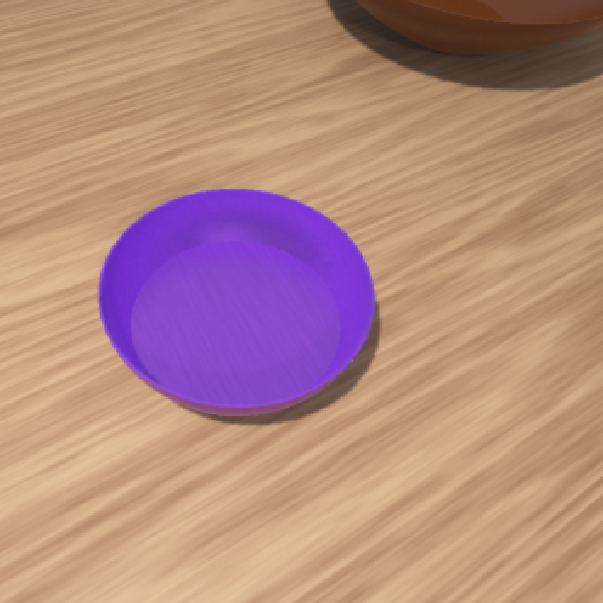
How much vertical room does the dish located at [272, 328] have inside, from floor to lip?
0.03m.
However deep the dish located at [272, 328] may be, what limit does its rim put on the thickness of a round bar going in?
0.13m.
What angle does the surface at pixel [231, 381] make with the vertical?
90°.
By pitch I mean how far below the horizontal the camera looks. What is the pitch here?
52°.
